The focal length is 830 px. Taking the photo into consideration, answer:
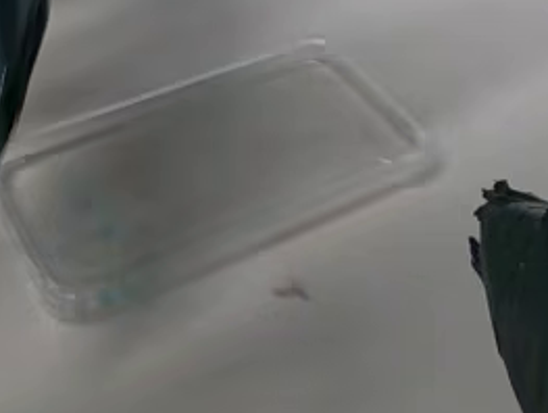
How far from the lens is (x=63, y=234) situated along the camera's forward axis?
21.6cm

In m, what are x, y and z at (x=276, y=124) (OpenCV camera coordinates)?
(0.000, -0.025, 0.249)

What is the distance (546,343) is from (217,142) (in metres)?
0.159

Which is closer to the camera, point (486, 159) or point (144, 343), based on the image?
point (144, 343)

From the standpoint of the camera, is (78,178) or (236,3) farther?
(236,3)

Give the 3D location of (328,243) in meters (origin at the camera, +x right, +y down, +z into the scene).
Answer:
(0.013, 0.009, 0.225)

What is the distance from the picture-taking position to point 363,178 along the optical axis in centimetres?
24.0

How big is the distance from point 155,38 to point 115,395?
12.4cm

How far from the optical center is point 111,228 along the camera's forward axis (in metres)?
0.219

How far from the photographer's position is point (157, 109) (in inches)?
9.72

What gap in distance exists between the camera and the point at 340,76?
0.263m

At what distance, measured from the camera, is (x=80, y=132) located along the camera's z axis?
238mm

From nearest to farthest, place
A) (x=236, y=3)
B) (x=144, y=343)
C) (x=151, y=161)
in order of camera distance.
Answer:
(x=144, y=343), (x=151, y=161), (x=236, y=3)

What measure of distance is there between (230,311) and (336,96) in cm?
8.3

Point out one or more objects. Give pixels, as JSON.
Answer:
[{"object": "clear plastic phone case", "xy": [217, 176]}]

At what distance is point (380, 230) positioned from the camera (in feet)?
0.754

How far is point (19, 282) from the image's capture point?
205mm

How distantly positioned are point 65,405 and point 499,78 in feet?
0.546
